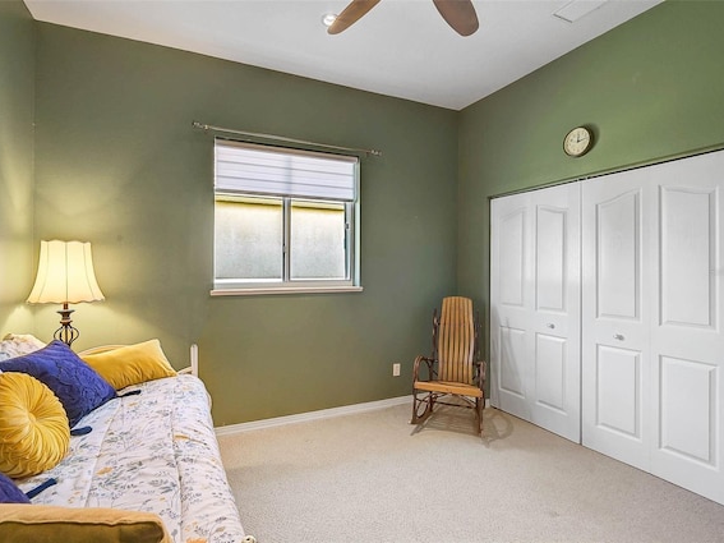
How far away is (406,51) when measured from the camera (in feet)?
9.61

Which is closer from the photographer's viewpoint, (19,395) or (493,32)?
(19,395)

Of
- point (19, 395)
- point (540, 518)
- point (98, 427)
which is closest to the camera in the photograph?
point (19, 395)

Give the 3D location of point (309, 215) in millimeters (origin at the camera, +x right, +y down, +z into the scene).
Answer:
(-464, -495, 3447)

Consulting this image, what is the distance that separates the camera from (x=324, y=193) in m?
3.41

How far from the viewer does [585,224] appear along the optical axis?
9.64 feet

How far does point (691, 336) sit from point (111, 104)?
3960mm

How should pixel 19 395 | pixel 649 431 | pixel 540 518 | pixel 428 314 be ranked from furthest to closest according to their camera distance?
pixel 428 314
pixel 649 431
pixel 540 518
pixel 19 395

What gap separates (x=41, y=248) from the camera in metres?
2.29

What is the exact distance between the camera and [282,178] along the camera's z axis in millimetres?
3239

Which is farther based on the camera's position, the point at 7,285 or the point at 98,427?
the point at 7,285

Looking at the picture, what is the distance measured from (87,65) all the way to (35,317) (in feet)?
5.67

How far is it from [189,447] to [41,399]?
0.60m

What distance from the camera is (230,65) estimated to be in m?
3.02

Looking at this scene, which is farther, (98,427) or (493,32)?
(493,32)

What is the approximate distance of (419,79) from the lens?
3.36 m

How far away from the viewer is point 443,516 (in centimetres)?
203

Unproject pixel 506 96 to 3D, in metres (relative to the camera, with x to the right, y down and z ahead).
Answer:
(1.27, -1.55, 3.54)

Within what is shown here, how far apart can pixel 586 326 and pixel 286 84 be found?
118 inches

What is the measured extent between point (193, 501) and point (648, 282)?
9.12 ft

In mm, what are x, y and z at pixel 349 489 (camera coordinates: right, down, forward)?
(-76, 1252, 2257)

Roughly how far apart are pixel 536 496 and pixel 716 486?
38.2 inches

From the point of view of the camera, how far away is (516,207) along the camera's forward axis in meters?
3.46
